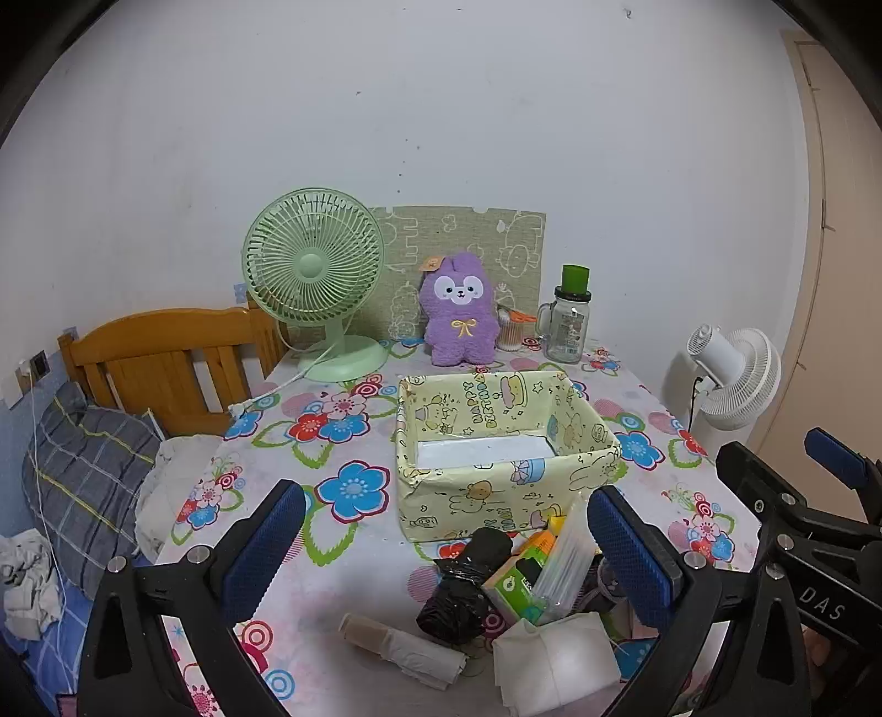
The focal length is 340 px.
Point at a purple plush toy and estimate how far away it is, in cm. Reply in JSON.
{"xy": [457, 292], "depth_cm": 60.3}
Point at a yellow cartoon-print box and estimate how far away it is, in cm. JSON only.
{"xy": [442, 504], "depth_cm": 26.8}
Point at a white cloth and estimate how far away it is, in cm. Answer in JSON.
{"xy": [549, 665], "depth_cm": 16.8}
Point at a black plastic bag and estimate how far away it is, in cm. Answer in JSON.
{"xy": [451, 616], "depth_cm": 20.5}
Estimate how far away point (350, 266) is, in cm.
45.2
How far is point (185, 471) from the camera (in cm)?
46.2
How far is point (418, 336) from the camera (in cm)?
73.9
